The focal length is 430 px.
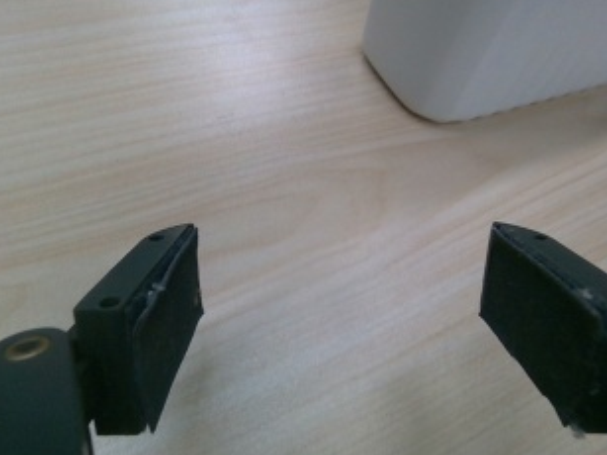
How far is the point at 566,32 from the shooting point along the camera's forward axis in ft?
0.526

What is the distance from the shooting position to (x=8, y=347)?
64 mm

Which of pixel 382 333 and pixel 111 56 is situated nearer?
pixel 382 333

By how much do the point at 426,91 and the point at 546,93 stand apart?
0.064 meters

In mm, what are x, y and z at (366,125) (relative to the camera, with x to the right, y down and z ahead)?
(27, -43, 180)

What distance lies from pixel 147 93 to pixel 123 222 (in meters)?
0.062

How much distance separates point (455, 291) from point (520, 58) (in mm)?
94

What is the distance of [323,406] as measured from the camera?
11.8cm

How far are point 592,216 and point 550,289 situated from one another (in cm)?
11.8

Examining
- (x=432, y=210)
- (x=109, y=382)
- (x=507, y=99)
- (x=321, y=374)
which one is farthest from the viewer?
(x=507, y=99)

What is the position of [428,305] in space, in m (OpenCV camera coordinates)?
(0.040, 0.025, 0.139)

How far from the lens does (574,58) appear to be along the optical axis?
0.587ft

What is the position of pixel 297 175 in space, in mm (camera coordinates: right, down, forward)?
(-2, -20, 161)

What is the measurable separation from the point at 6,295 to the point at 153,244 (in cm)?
6.9

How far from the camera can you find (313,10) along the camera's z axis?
0.722 feet

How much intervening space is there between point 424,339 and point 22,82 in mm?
180

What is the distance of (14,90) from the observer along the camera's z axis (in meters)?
0.166

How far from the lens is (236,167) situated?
15.9cm

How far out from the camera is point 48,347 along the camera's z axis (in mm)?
64

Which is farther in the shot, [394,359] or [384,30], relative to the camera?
[384,30]

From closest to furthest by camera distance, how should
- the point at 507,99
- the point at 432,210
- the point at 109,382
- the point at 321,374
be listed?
the point at 109,382 → the point at 321,374 → the point at 432,210 → the point at 507,99

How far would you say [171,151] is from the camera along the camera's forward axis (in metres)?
0.159

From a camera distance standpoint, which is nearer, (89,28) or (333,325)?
(333,325)
